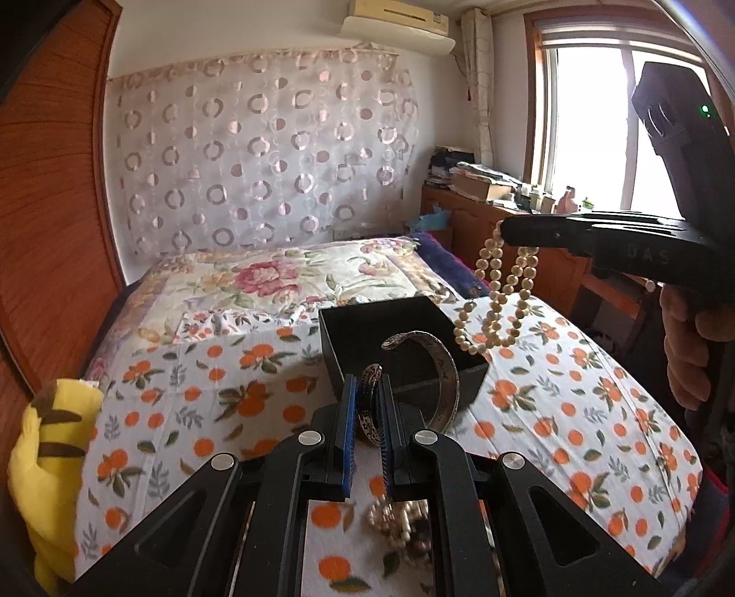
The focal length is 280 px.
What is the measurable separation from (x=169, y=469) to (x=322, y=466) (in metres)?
0.214

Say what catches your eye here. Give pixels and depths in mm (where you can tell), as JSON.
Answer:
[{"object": "looped cream pearl bead necklace", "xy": [498, 294]}, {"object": "square black open box", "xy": [399, 326]}, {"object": "orange-print bed sheet", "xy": [229, 385], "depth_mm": 266}, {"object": "open-ended engraved silver metal bangle", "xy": [426, 367]}, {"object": "floral quilt", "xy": [275, 280], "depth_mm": 1057}]

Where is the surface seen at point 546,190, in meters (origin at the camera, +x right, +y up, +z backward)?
(1.282, 0.873, -1.584)

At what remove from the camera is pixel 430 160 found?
6.710 feet

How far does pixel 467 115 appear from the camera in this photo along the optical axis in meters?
1.810

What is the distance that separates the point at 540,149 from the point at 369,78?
1.331 meters

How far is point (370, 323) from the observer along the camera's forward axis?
313 millimetres

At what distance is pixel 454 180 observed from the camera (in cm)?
183.6

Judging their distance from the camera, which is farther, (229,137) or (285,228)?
(285,228)

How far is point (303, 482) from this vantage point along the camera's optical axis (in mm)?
62

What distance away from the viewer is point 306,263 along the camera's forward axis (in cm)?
118.7

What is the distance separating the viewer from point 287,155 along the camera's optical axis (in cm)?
169.8

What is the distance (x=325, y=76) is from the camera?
1.449 metres

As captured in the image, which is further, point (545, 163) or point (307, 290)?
point (545, 163)

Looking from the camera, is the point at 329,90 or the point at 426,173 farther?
the point at 426,173

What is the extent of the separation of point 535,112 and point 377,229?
1.564 meters

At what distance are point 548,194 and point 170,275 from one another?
2.096 meters

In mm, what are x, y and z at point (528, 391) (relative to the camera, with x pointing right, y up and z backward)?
(181, -88, -271)
